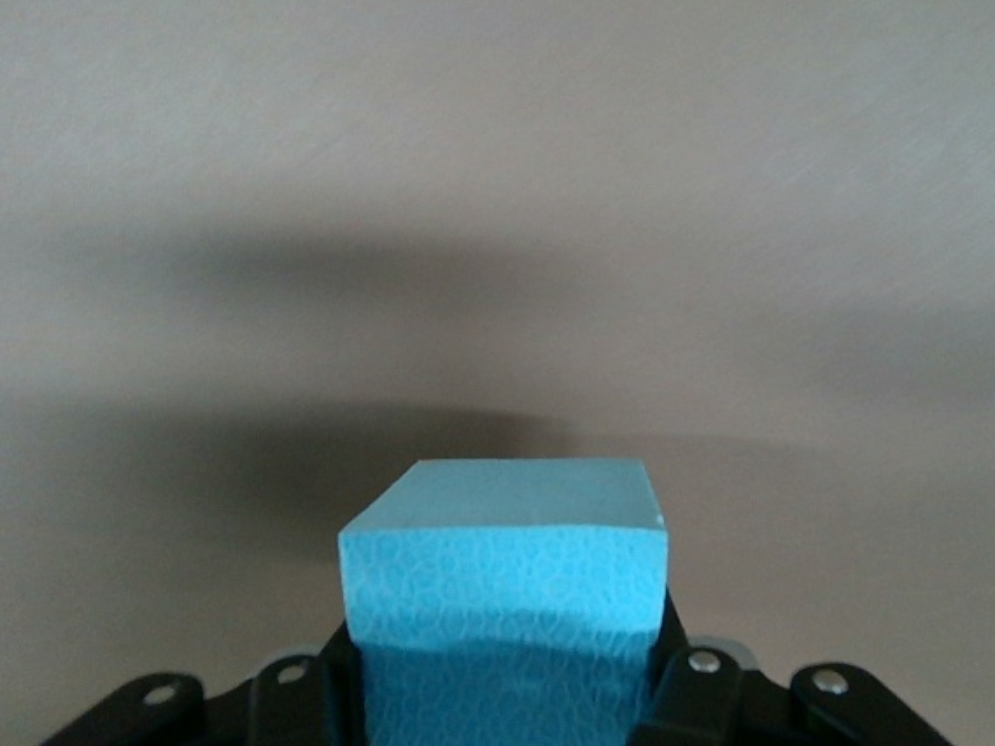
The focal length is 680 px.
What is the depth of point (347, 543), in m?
0.120
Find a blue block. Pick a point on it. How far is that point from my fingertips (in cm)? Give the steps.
Where the fingertips would meet: pixel (520, 596), depth ≈ 16.4 cm
Blue block: pixel (503, 582), depth ≈ 12.1 cm
Ahead = object depth - fingertip depth = 12.1 - 16.4 = -4.3 cm
Right of the fingertips ≈ 0.0 cm
Down from the fingertips ≈ -1.8 cm
Straight-line distance = √(ahead² + right² + down²) = √((-4.3)² + 0.0² + (-1.8)²) = 4.7 cm
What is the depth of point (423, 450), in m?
0.244
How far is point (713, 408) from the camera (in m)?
0.233
